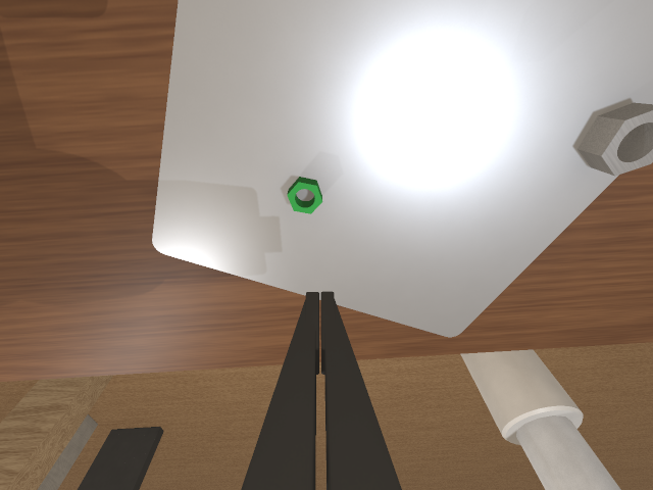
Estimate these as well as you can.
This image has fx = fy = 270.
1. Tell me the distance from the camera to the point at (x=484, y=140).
162 mm
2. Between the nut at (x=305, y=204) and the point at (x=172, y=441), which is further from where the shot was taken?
The point at (x=172, y=441)
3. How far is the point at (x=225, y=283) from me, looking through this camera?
215 mm
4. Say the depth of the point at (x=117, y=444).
1897 mm
